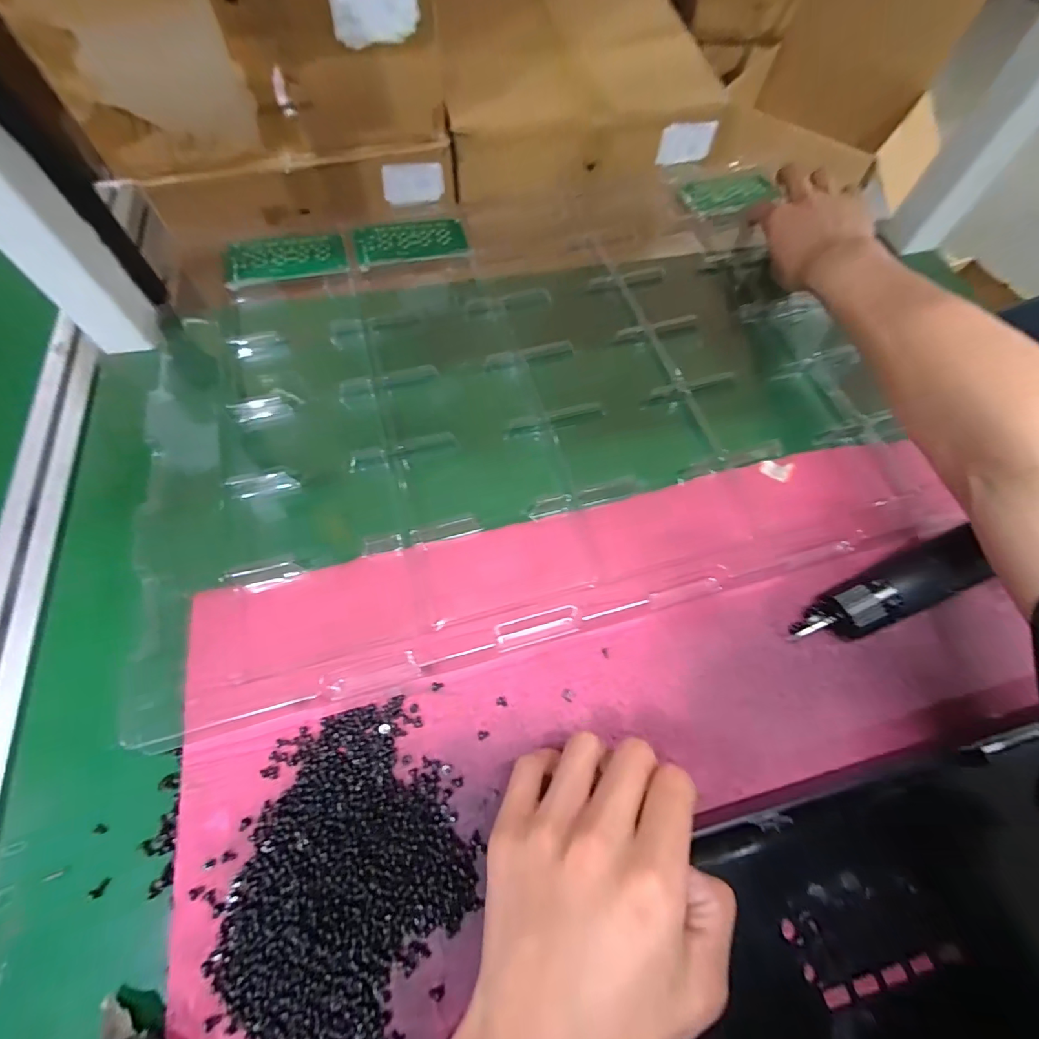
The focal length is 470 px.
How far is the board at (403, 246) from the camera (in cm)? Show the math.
Endpoints: (353, 249), (465, 234)
Physical span ~ 11.0 cm
Apparent span = sqrt((465 - 353)**2 + (249 - 234)**2) = 113 px
Distance from the camera = focal length * physical span / apparent span = 470 * 11.0 / 113 = 45.8 cm
